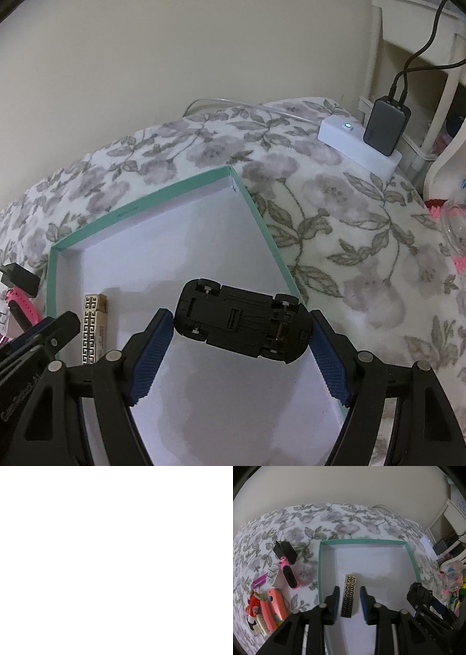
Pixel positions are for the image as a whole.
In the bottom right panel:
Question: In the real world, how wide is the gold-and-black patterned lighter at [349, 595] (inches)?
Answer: approximately 0.8 inches

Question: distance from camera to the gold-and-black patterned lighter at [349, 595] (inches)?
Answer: approximately 6.1 inches

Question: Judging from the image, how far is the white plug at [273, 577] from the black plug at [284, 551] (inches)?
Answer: approximately 2.2 inches

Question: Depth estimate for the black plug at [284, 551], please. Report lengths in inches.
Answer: approximately 5.6 inches

